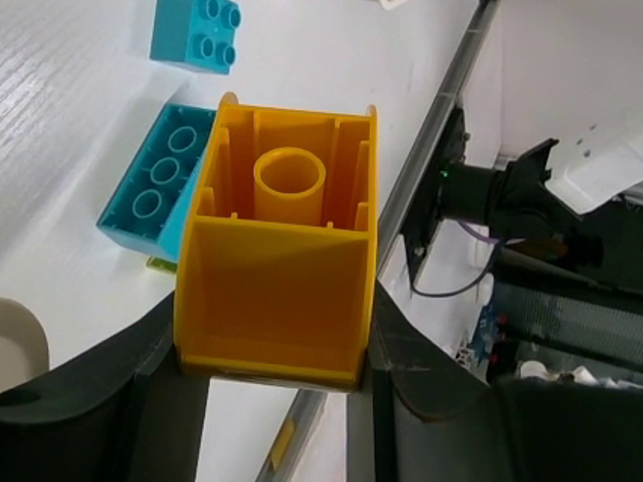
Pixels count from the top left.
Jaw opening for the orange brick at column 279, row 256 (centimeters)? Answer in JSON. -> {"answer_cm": 3.3}
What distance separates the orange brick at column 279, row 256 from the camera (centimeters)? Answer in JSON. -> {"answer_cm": 10.3}
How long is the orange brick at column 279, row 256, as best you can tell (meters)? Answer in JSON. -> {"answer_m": 0.054}
